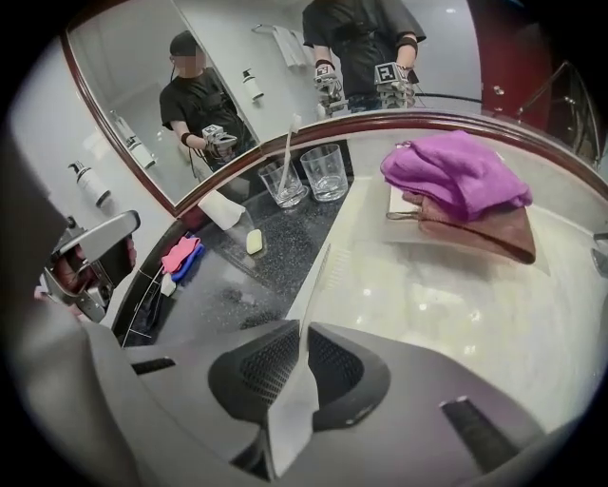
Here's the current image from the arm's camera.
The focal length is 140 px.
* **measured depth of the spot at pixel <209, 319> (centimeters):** 21.5
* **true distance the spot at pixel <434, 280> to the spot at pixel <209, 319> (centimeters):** 35.0
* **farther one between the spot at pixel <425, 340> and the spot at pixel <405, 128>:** spot at pixel <405, 128>
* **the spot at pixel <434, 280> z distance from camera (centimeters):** 13.3
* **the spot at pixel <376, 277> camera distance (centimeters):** 16.4
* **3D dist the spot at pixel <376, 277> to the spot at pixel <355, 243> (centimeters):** 6.0
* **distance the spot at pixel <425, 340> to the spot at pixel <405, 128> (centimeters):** 30.3
